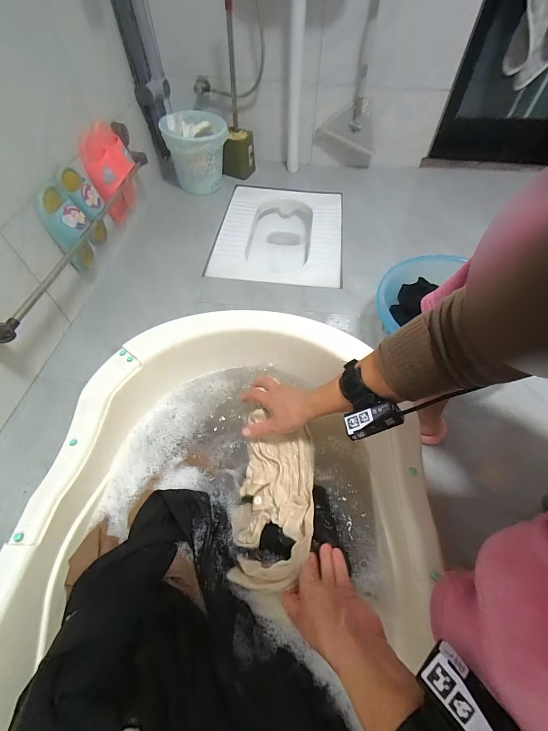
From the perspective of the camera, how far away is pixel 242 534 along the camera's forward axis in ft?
1.547

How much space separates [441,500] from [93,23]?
1438 millimetres

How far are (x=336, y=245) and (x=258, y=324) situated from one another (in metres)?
0.657

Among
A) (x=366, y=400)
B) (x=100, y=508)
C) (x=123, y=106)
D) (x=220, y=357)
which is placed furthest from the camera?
(x=123, y=106)

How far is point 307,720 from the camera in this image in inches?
13.53

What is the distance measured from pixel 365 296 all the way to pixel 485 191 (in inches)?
34.54

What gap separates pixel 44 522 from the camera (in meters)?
0.394

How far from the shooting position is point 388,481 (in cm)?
46.1

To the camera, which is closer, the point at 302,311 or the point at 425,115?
the point at 302,311

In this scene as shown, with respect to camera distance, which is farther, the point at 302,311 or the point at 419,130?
the point at 419,130

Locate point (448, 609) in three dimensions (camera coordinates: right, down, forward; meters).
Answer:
(0.157, 0.218, 0.279)

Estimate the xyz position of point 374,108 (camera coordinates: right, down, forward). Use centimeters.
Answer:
(39.6, -100.9, 121.0)

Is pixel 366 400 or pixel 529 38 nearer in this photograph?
pixel 366 400

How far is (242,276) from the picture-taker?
3.219 ft

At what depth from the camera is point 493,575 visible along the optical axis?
222 mm

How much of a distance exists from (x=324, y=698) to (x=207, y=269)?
3.215 feet

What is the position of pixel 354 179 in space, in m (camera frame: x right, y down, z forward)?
(0.348, -0.804, 1.335)

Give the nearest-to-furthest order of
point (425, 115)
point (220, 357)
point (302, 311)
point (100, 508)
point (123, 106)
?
point (100, 508)
point (220, 357)
point (302, 311)
point (123, 106)
point (425, 115)

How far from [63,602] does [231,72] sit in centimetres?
161.7

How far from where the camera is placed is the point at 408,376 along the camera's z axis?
355mm

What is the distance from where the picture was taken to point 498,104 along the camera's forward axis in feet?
4.089

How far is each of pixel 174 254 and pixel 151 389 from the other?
25.04 inches

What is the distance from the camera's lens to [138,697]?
334 millimetres
